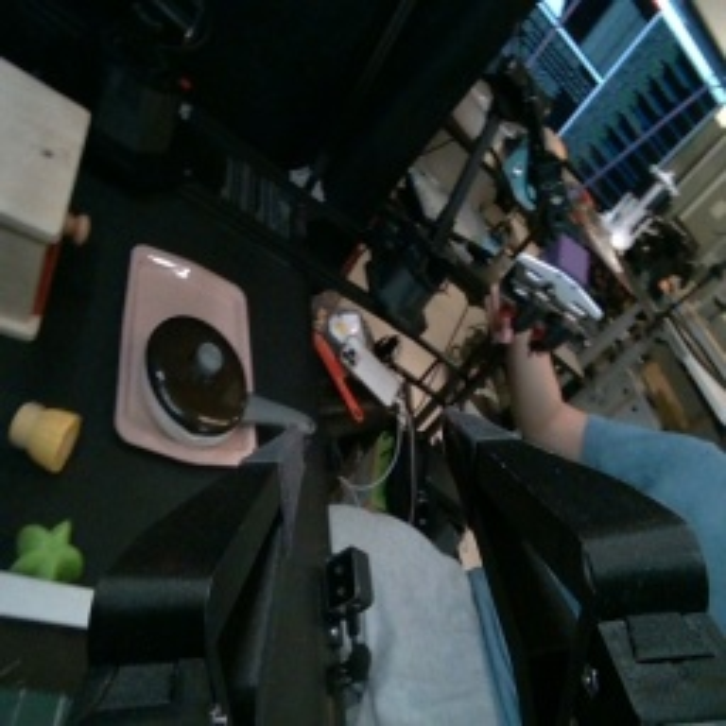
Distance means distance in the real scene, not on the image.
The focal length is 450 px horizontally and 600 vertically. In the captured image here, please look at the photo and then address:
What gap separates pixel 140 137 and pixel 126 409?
0.801 ft

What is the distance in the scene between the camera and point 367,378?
717 mm

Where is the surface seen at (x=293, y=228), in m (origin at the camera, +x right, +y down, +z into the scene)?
(-0.096, -0.143, 0.616)

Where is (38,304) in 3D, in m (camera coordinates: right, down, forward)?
(-0.246, -0.035, 0.334)

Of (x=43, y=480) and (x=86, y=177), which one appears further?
(x=86, y=177)

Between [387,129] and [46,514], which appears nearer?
[46,514]

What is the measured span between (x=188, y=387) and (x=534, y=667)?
0.326 metres

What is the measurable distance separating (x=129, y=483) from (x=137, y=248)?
185 mm

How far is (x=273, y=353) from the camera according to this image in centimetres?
49.5

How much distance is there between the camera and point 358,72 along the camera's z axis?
24.00 inches

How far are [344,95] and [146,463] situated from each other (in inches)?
18.28

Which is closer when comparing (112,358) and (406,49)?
(112,358)

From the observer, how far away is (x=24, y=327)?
13.10 inches

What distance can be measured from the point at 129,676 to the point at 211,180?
54.3 centimetres

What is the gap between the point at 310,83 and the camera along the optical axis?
1.991 feet

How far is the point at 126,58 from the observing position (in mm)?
443

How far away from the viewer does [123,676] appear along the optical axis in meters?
0.069

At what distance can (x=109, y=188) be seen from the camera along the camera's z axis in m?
0.451

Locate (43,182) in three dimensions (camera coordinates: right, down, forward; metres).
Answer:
(-0.224, -0.097, 0.310)

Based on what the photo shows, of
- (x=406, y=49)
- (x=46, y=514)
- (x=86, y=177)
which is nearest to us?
(x=46, y=514)

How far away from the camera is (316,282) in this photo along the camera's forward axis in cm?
60.7

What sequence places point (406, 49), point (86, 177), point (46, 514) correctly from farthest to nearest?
point (406, 49)
point (86, 177)
point (46, 514)

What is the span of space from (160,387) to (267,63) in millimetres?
388
